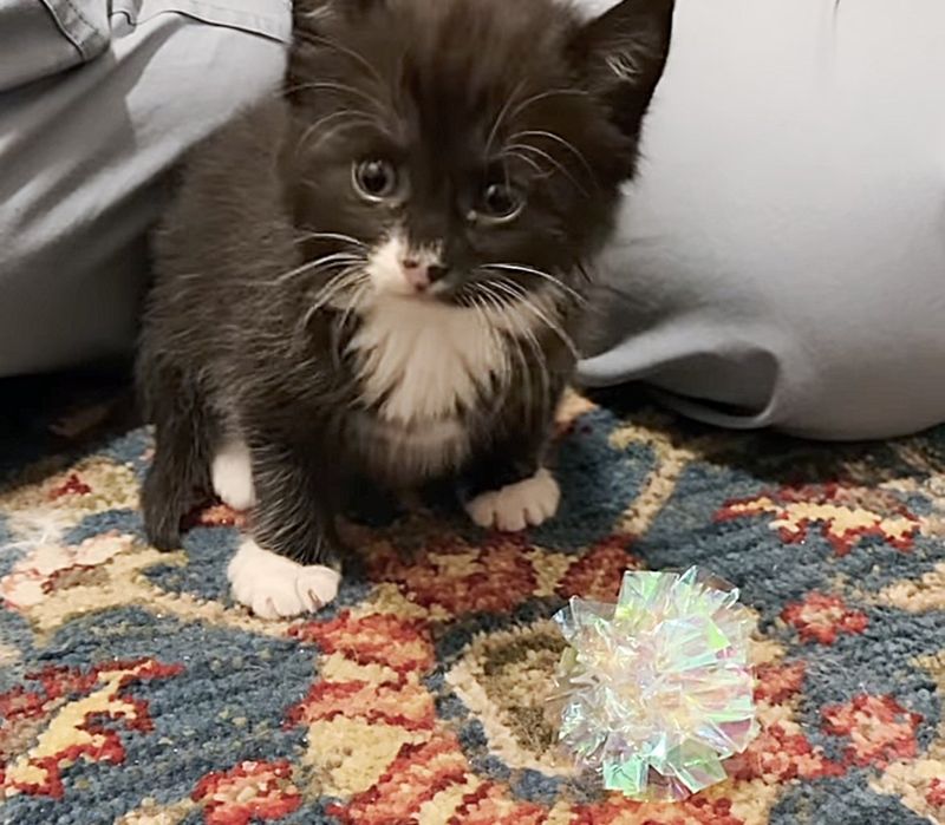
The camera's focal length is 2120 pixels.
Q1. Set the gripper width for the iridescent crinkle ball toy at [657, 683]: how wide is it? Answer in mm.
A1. 48 millimeters

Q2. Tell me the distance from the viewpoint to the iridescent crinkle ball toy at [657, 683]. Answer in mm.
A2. 443 millimeters

